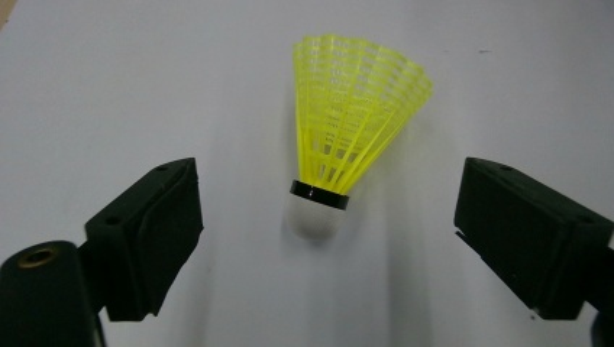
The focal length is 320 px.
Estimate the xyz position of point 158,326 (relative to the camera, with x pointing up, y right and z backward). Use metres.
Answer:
(-0.072, -0.071, -0.148)

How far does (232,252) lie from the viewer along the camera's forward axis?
0.155 m

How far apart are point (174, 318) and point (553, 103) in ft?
0.690

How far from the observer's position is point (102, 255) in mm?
65

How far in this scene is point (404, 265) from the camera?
0.451 ft

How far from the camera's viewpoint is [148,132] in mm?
194

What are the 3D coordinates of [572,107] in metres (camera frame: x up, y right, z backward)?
(0.032, 0.127, -0.149)

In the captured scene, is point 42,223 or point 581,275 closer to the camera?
point 581,275

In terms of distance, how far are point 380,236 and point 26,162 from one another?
22.9cm

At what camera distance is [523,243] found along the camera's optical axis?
7.4cm

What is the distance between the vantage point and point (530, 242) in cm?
7.2

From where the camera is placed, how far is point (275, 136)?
0.176 m

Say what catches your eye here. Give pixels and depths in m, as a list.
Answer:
- cork [316,217]: 0.132 m

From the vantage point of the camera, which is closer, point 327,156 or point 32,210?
point 327,156

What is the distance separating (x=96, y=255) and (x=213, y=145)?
0.397ft

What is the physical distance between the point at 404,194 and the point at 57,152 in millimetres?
217

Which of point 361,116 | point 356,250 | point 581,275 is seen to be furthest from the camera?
point 356,250

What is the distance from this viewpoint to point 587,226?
0.063 metres
